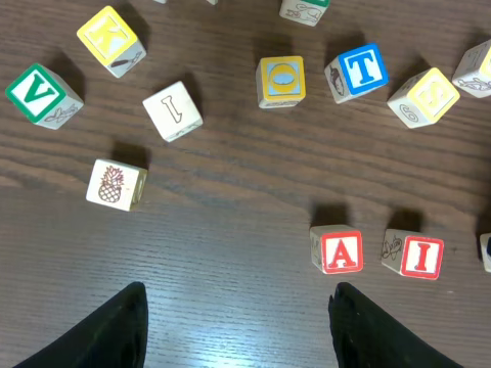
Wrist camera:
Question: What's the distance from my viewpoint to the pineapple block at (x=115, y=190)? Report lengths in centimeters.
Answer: 22.5 centimeters

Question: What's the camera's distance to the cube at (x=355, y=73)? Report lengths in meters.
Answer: 0.231 meters

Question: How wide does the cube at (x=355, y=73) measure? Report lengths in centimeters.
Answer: 4.0 centimeters

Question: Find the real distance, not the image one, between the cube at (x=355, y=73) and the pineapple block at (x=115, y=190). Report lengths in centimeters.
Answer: 18.5 centimeters

